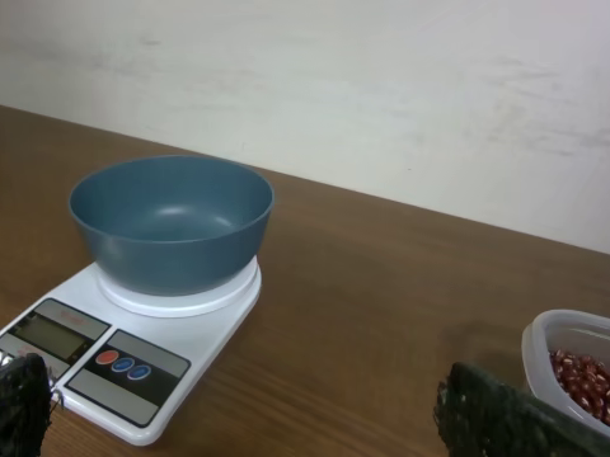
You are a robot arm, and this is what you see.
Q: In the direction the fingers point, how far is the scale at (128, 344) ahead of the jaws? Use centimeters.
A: About 16.8 centimeters
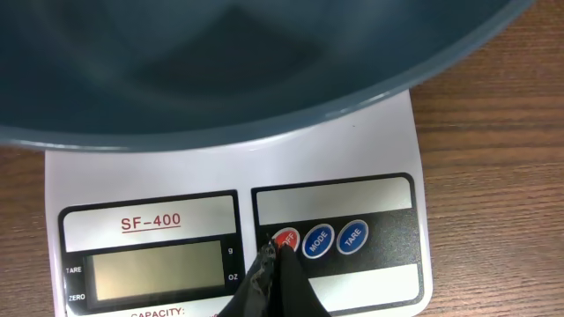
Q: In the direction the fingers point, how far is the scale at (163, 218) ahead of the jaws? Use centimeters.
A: About 2.0 centimeters
